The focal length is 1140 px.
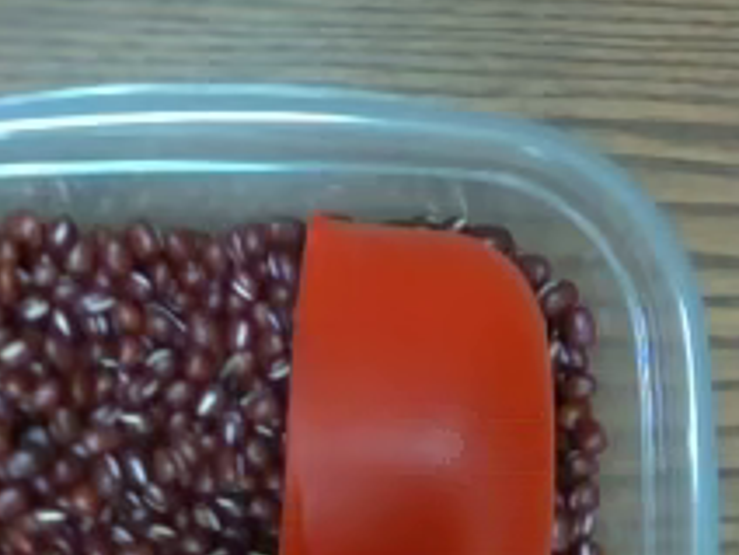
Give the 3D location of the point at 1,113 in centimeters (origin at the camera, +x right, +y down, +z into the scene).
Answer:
(-5.7, -2.5, 17.5)

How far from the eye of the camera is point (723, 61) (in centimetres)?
27.3

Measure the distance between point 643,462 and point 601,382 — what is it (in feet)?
0.057

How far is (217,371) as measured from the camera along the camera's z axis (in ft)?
0.683

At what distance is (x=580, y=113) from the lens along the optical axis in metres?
0.266

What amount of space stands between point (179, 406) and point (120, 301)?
0.022m

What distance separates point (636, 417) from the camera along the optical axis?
19.7 centimetres

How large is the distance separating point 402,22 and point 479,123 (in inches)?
3.42

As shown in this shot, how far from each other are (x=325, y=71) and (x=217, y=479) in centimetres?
10.1

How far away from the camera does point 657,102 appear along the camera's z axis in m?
0.269

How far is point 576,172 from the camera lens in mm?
186

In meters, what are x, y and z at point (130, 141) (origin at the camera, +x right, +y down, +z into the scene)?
(-0.038, -0.021, 0.180)

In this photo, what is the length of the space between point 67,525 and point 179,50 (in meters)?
0.111

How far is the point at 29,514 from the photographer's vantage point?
0.199 meters

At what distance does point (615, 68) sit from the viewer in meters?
0.269

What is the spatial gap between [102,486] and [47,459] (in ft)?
0.037

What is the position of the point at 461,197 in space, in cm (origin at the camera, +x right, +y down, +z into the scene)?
(1.6, -1.4, 20.5)

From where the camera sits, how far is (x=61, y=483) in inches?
7.92
